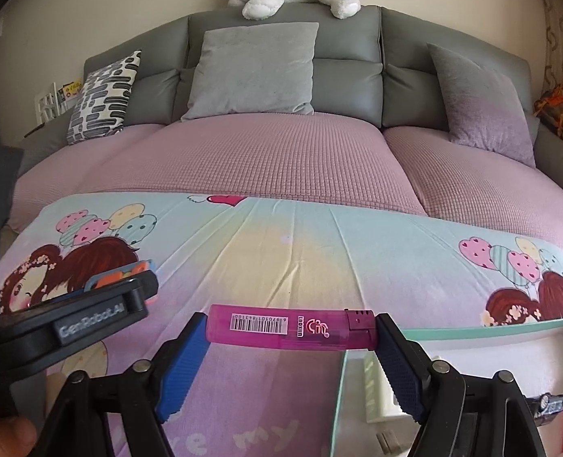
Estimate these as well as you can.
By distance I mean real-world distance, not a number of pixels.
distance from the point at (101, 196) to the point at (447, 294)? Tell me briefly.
Approximately 0.528 meters.
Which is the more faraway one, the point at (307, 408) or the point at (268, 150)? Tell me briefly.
I think the point at (268, 150).
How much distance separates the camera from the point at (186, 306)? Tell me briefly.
About 0.197 meters.
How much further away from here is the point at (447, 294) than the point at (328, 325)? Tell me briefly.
0.085 meters.
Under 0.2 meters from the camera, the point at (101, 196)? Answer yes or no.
No
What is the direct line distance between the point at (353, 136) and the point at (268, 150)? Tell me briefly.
They're about 0.226 meters apart.
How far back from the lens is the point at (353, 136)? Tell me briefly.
Estimated at 0.548 meters.
